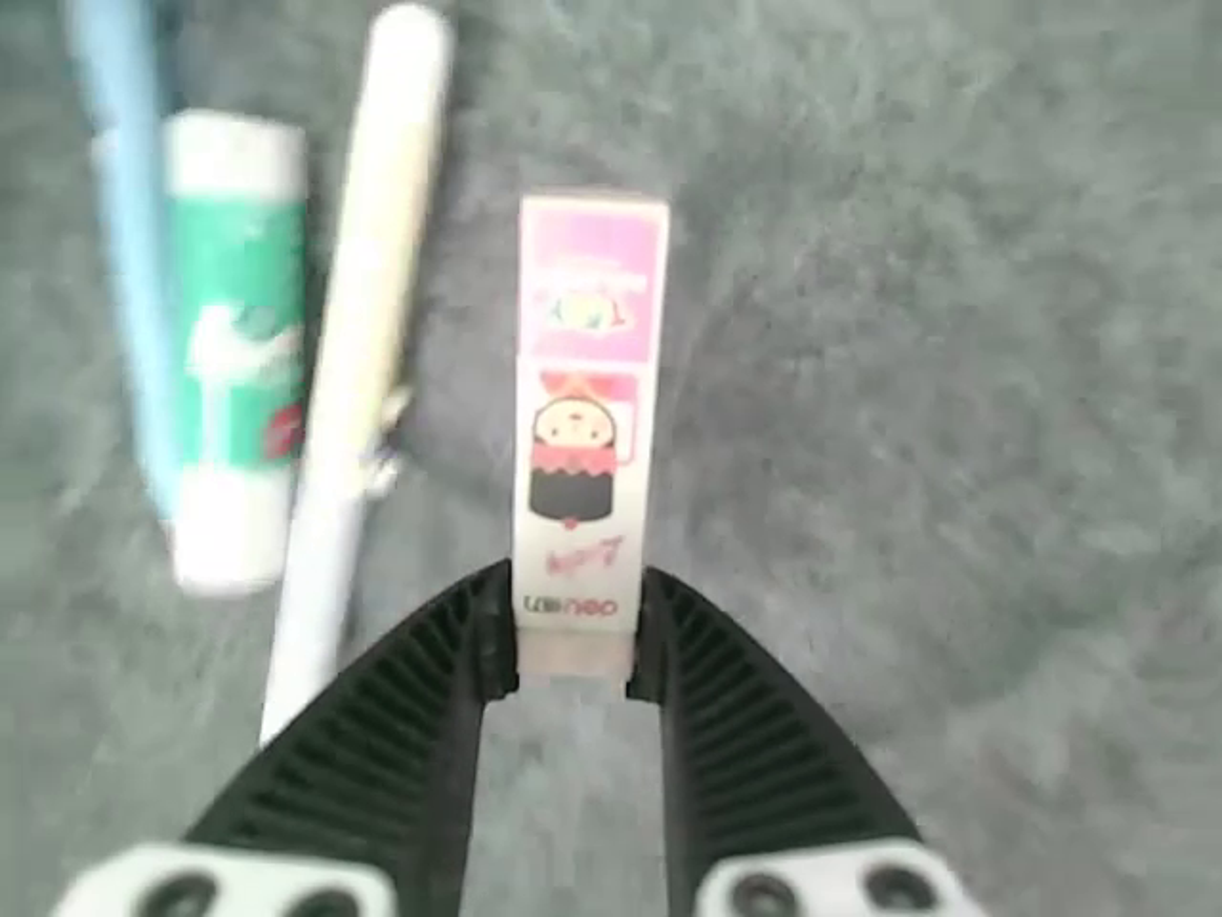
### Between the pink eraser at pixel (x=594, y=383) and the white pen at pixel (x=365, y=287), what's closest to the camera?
The pink eraser

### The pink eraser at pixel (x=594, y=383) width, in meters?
0.02 meters

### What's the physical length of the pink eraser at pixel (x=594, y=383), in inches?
3 inches

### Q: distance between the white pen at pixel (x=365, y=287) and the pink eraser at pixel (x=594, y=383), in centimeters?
6 centimeters

